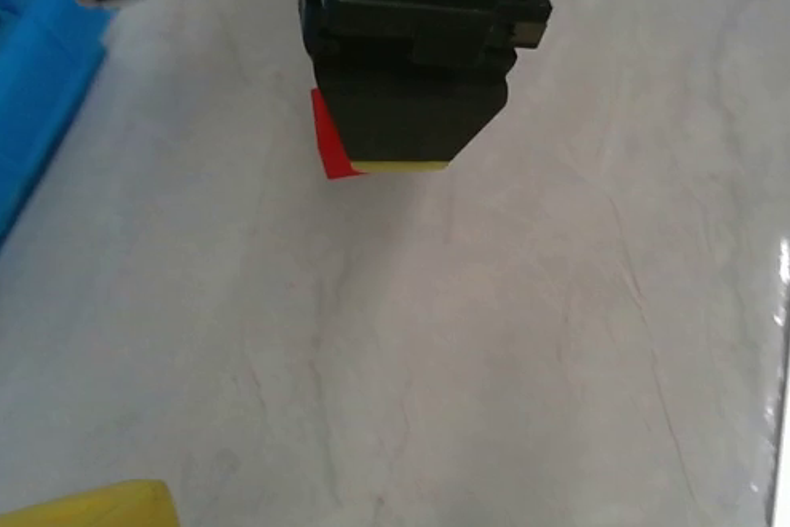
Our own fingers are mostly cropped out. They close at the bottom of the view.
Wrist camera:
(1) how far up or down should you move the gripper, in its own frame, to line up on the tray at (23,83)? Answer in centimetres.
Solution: It's 2.4 centimetres up.
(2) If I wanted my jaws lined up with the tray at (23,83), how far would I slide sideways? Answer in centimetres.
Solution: 22.7 centimetres left or so.
